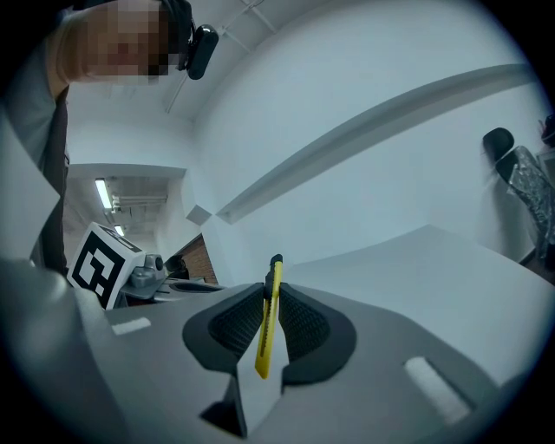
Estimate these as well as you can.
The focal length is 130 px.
dist the surface at [205, 210] to the surface at [224, 240]? Answer: About 0.38 m
Please tell me the depth of the surface at [347, 203] as seen from the camera. Answer: About 0.78 m
When you look at this picture and think about how far things are from the camera, which would you say is nearer, the surface at [298, 98] or the surface at [212, 260]? Answer: The surface at [298, 98]
Range to the surface at [224, 240]? Answer: About 1.33 m
Tell me the distance from the camera to the surface at [216, 294]. Answer: About 0.08 m
How far is the surface at [178, 164] from me, looking through this camera? Answer: About 1.24 m
How far into the scene is the surface at [205, 210], counting from the camera? Answer: About 1.29 m
